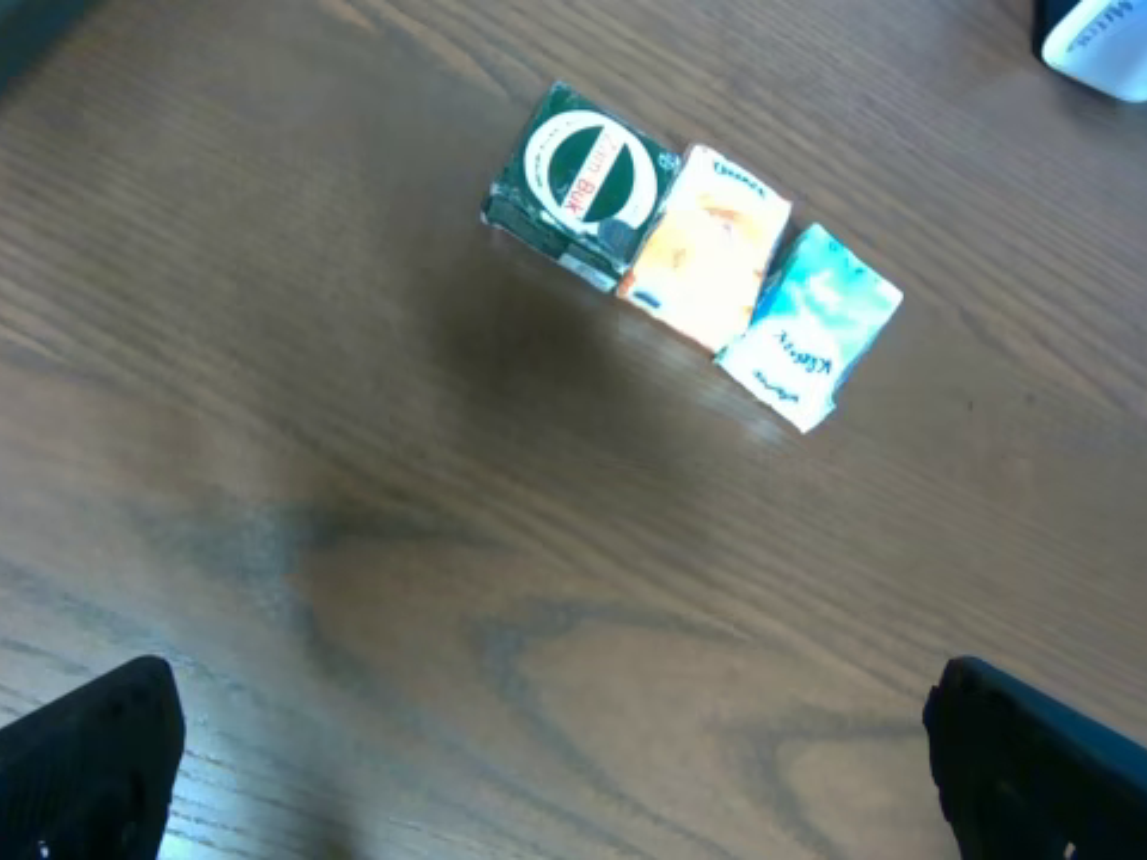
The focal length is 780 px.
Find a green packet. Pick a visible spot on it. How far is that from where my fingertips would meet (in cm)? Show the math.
Where the fingertips would meet: pixel (539, 706), depth ~ 9.5 cm
Green packet: pixel (581, 182), depth ~ 30.6 cm
Ahead = object depth - fingertip depth = 30.6 - 9.5 = 21.1 cm
Right of the fingertips ~ 1.4 cm
Down from the fingertips ~ -13.2 cm
Total distance = sqrt(ahead**2 + right**2 + down**2) = sqrt(21.1**2 + 1.4**2 + (-13.2)**2) = 24.9 cm
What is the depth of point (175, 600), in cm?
25.1
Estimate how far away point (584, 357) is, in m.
0.317
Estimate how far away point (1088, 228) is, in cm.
42.8
